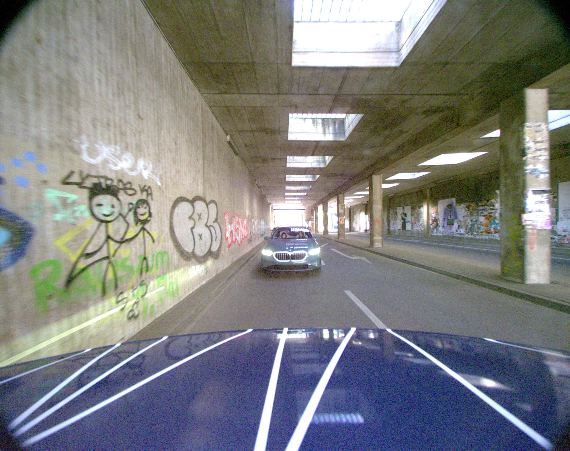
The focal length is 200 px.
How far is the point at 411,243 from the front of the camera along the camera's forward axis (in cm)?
1589

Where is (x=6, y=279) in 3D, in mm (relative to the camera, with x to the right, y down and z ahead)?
(-2131, 389, 1523)

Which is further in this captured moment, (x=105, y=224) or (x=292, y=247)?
(x=292, y=247)

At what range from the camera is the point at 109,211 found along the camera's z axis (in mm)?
2460

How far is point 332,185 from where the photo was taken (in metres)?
16.8

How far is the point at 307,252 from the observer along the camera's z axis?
597cm

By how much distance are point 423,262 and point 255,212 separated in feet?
35.7

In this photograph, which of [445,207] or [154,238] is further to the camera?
[445,207]

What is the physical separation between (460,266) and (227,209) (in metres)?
8.41

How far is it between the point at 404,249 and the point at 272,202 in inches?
823

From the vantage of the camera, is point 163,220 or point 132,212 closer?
point 132,212

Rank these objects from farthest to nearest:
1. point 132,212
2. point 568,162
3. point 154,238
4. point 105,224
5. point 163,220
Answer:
1. point 568,162
2. point 163,220
3. point 154,238
4. point 132,212
5. point 105,224

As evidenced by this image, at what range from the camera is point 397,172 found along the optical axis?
12.7 meters

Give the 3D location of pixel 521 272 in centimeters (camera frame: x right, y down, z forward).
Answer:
(491, 92, 418)

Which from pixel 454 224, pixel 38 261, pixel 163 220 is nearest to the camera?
pixel 38 261

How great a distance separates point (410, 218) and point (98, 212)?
24511mm

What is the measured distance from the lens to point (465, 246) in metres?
13.3

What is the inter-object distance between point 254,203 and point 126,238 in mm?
11876

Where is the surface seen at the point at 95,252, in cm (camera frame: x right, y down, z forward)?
(-214, 28, 224)

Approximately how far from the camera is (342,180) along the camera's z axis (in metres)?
14.9

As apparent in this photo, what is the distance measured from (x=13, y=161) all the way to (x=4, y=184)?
20cm

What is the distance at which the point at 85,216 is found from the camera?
2.15 meters

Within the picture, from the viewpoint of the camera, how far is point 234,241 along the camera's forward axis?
8.48 meters
